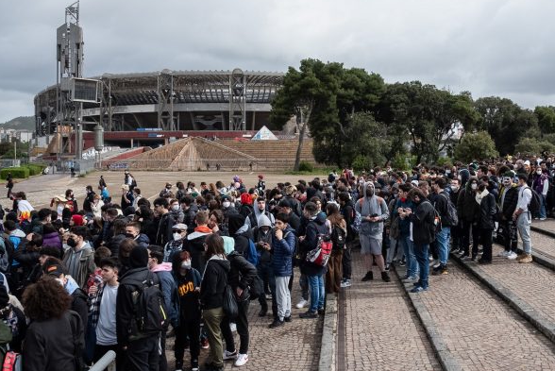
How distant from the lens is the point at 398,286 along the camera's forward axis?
821 centimetres

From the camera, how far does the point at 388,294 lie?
7.84 meters

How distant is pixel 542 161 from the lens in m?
13.8

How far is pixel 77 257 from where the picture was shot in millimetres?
5543

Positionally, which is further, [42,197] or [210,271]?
[42,197]

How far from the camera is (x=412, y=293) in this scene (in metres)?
7.48

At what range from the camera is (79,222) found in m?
7.45

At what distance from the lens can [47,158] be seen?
7151 centimetres

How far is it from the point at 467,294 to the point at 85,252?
561 cm

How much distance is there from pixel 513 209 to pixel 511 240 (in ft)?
2.65

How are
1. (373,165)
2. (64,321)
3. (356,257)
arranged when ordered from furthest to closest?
(373,165), (356,257), (64,321)

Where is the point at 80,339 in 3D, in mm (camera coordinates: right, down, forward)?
(-1507, 1177, 3566)

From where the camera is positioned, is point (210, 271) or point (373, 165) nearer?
point (210, 271)

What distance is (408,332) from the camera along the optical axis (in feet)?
20.1

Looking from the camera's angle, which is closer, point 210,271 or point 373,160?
point 210,271

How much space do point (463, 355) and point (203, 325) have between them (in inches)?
119

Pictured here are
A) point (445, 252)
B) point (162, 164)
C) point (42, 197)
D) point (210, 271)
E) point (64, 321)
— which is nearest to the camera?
point (64, 321)

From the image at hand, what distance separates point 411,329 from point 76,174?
3966 centimetres

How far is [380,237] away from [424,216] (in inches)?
38.4

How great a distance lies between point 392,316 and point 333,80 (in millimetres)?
35853

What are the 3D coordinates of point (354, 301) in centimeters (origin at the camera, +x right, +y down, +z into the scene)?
(122, 184, 749)

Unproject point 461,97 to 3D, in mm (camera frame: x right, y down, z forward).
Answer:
(16177, -7751, 41544)

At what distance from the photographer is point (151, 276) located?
13.8 ft
